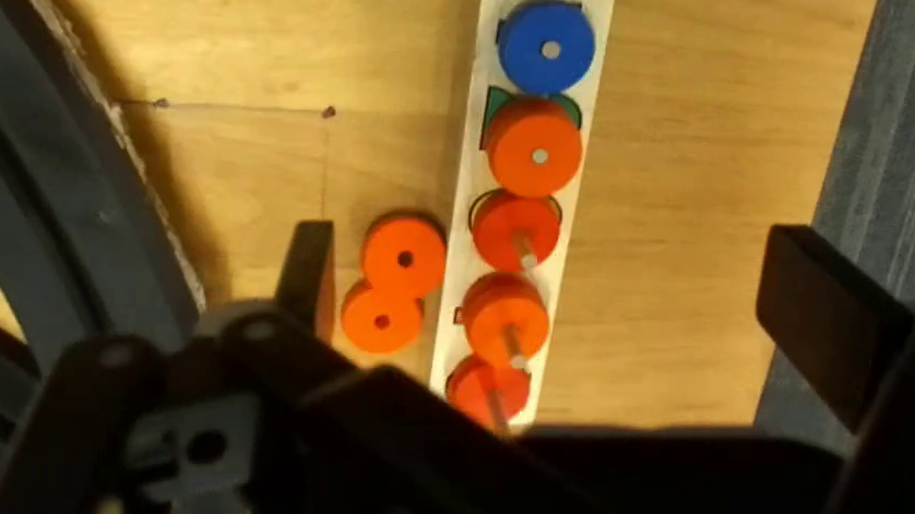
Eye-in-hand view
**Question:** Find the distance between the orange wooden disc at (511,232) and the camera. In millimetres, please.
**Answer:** The camera is 337 mm from the orange wooden disc at (511,232).

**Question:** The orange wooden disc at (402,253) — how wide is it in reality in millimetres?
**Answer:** It's about 37 mm across.

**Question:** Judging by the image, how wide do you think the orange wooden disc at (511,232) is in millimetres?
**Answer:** It measures about 37 mm.

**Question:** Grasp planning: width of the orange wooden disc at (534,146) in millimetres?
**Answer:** Something like 38 mm.

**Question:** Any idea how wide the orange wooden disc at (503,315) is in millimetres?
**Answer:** 35 mm wide.

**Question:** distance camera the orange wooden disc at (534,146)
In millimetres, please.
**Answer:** 314 mm or so.

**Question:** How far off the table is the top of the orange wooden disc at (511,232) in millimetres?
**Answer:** It reaches 31 mm.

